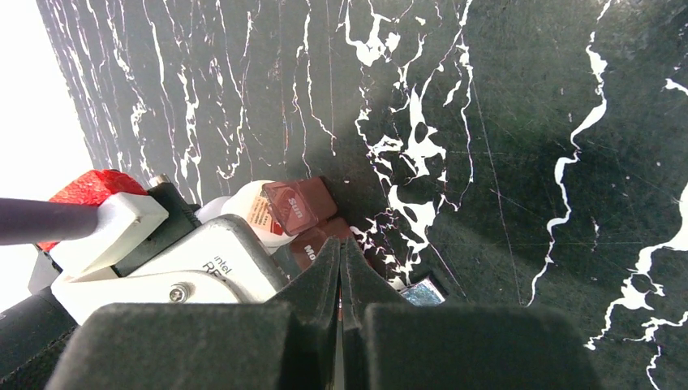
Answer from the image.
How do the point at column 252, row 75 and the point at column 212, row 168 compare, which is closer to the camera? point at column 252, row 75
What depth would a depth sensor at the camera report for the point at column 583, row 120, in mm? 118
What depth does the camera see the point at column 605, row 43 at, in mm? 107
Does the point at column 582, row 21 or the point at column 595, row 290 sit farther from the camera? point at column 595, row 290
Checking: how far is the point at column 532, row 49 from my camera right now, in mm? 121
